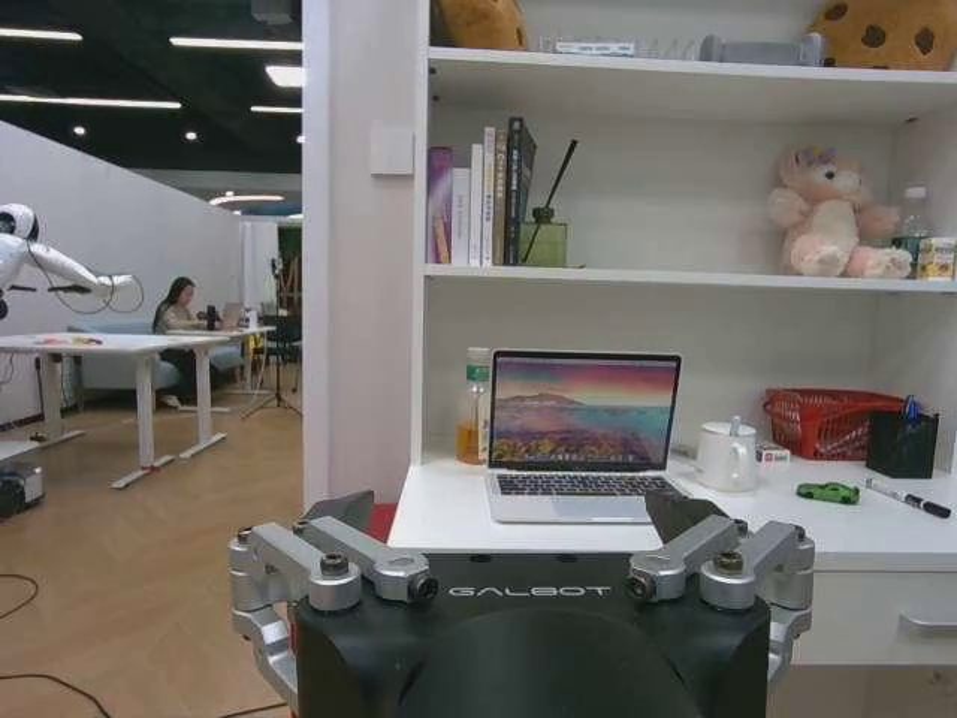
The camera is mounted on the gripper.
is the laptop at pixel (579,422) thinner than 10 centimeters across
no
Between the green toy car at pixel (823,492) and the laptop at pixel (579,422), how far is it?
They're about 38.0 centimeters apart.
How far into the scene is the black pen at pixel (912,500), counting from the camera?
Approximately 87.8 centimeters.
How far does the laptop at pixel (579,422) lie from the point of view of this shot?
95.0 centimeters.
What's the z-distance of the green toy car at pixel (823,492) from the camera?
It's about 88.6 centimeters away.
